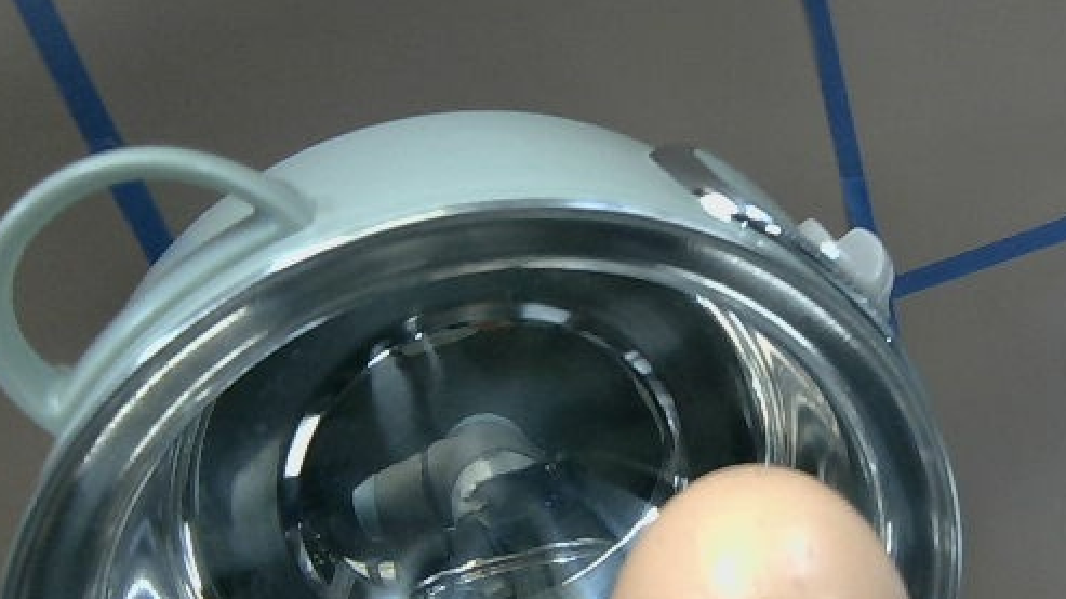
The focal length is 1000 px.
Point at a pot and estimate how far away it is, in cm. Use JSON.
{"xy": [375, 431], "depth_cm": 31.8}
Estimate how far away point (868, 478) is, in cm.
28.9
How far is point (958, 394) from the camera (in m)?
0.430
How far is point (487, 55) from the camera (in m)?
0.334
